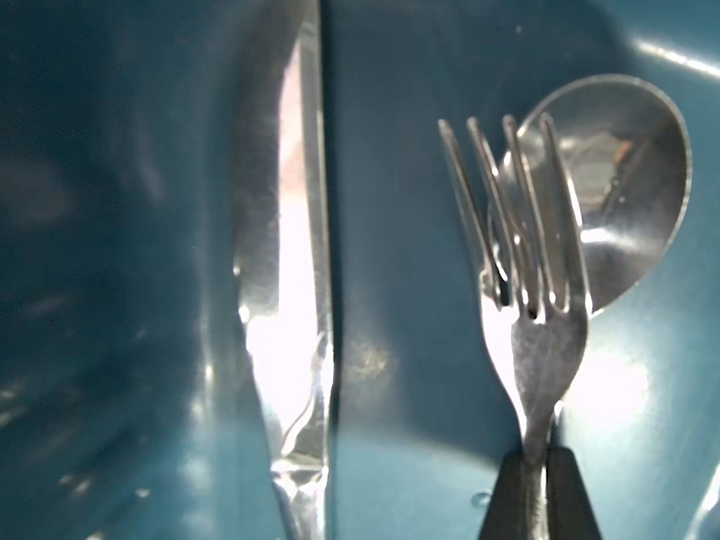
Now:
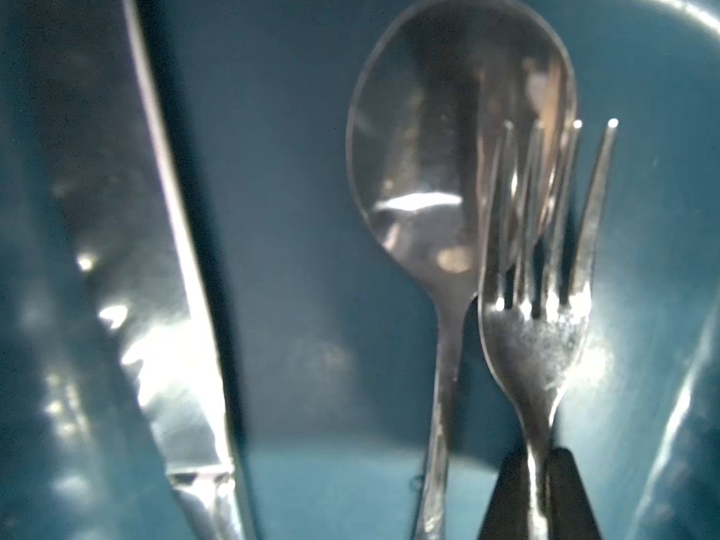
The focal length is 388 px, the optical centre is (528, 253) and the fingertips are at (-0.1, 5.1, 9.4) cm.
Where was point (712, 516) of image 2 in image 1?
out of view
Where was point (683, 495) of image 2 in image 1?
out of view
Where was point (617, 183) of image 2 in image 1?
[691, 238]
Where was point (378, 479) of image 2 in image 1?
[444, 492]
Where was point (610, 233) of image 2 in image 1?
[680, 282]
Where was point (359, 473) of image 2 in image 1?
[428, 484]
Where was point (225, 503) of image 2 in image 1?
[310, 500]
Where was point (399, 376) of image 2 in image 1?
[477, 396]
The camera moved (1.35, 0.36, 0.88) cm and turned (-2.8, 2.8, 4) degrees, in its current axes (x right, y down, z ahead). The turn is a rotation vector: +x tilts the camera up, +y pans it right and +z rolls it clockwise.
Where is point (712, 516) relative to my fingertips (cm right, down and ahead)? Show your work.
In image 1: out of view, so can't triangulate
Depth ≈ 9.9 cm
Right of the camera ≈ 4.7 cm
Down from the camera ≈ 6.3 cm
Offset = (right, down, depth) - fingertips = (4.7, 6.3, 9.9) - (-0.1, 5.1, 9.4) = (4.8, 1.2, 0.5) cm
If I closed now, would that point be between the fingertips? maybe
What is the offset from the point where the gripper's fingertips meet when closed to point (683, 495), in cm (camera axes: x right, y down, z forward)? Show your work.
In image 1: out of view, so can't triangulate
Depth ≈ 10.7 cm
Right of the camera ≈ 4.3 cm
Down from the camera ≈ 6.3 cm
Offset = (right, down, depth) - fingertips = (4.3, 6.3, 10.7) - (-0.1, 5.1, 9.4) = (4.4, 1.2, 1.3) cm
If I closed now, would that point be between the fingertips? maybe
